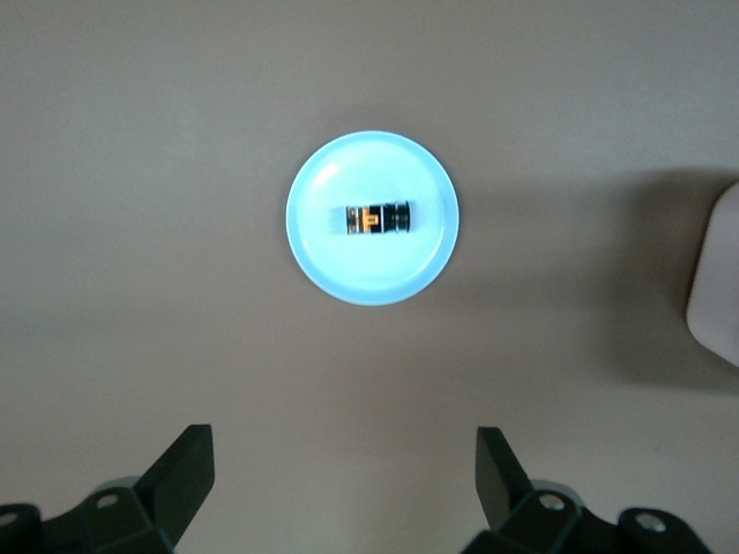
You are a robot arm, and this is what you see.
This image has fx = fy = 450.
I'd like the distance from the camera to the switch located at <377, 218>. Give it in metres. 0.460
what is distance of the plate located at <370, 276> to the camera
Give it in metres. 0.507
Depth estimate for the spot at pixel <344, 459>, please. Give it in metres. 0.567
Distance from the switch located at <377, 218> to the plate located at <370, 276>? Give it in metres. 0.075
